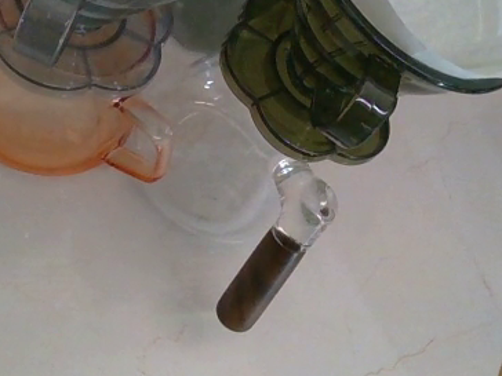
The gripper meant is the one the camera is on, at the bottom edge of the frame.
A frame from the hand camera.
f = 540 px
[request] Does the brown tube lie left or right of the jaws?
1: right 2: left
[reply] 1
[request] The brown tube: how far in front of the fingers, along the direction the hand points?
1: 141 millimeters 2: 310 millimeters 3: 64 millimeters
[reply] 1
